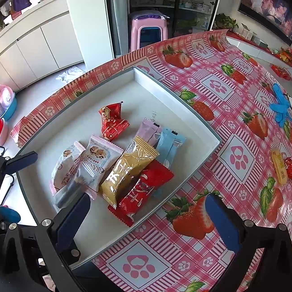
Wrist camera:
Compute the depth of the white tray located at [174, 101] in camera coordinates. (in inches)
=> 8.4 inches
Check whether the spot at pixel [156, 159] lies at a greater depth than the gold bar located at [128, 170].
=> yes
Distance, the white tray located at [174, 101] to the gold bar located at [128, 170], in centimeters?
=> 13.4 centimeters
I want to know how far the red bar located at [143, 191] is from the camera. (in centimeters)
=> 15.5 centimeters
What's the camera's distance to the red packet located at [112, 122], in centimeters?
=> 19.0 centimeters
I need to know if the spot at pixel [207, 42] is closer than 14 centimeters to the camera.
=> no
